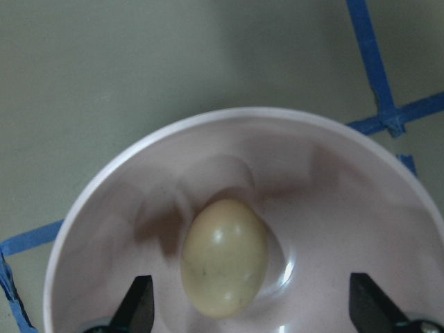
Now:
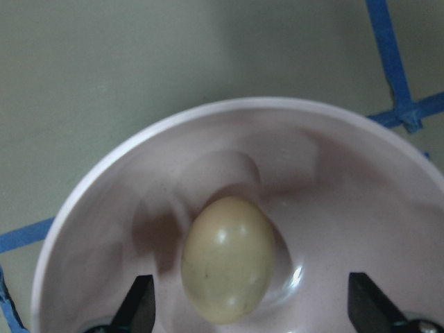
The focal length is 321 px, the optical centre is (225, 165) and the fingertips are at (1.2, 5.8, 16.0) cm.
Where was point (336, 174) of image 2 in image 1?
[324, 178]
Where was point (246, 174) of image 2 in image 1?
[241, 178]
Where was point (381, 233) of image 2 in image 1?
[368, 231]
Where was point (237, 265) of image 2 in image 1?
[232, 263]
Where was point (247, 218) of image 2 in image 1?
[241, 219]
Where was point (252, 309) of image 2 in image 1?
[248, 304]
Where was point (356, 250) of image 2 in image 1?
[344, 248]
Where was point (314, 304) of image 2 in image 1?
[306, 299]
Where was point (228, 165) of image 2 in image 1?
[224, 169]
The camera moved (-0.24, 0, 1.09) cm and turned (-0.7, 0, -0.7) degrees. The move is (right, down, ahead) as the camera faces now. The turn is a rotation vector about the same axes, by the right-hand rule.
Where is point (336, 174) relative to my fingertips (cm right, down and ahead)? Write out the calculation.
Same point in image 1: (324, 178)
Lens distortion: small
Corrected for the turn = (324, 178) rotated by (0.7, 0, 0.7) degrees = (324, 175)
Parallax in x = 324 - 336 = -12 px
Pixels from centre = 324 - 225 = 99 px
Depth = (focal length * move right - pixels from centre * move ahead) / parallax = (321 * (-0.24) - 99 * 1.09) / (-12) = (-77.04 - 107.91) / (-12) = -184.95 / (-12) = 15.4 cm
Right of the camera = (x - centre x) * depth / focal length = (336 - 225) * 15.4 / 321 = 5.3 cm
Down from the camera = (y - centre y) * depth / focal length = (174 - 165) * 15.4 / 321 = 0.4 cm
Offset = (right, down, depth) - fingertips = (5.3, 0.4, 15.4) - (1.2, 5.8, 16.0) = (4.1, -5.4, -0.6) cm
If I closed now, would that point be between the fingertips? no
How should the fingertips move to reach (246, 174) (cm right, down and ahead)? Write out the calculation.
Same point in image 1: (241, 178)
Lens distortion: small
Corrected for the turn = (241, 178) rotated by (0.7, 0, 0.7) degrees = (241, 174)
Parallax in x = 241 - 246 = -5 px, too small to triangulate
Estimated depth: about 16.2 cm
Right of the camera = (x - centre x) * depth / focal length = (246 - 225) * 16.2 / 321 = 1.1 cm
Down from the camera = (y - centre y) * depth / focal length = (174 - 165) * 16.2 / 321 = 0.5 cm
Offset = (right, down, depth) - fingertips = (1.1, 0.5, 16.2) - (1.2, 5.8, 16.0) = (-0.1, -5.3, 0.2) cm
If I closed now, would that point be between the fingertips? no
